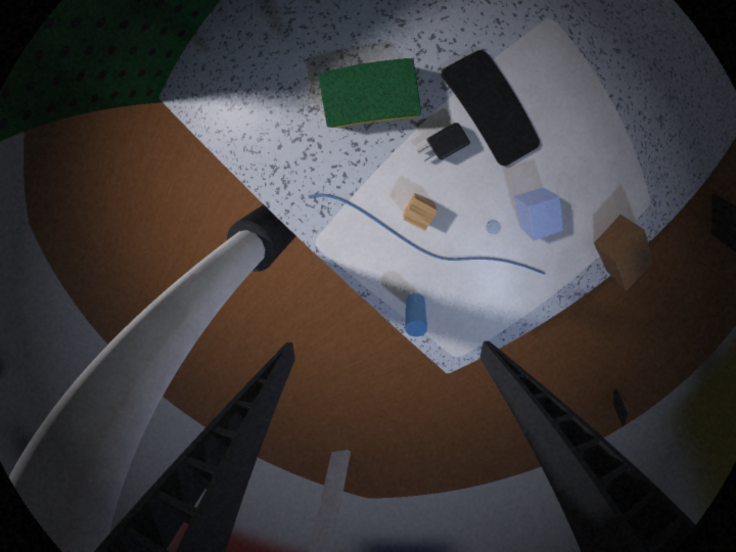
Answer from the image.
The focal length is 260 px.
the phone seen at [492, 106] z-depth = 234 mm
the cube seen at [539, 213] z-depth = 256 mm
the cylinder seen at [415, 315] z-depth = 354 mm
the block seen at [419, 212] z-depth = 298 mm
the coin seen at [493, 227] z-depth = 321 mm
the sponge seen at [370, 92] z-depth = 224 mm
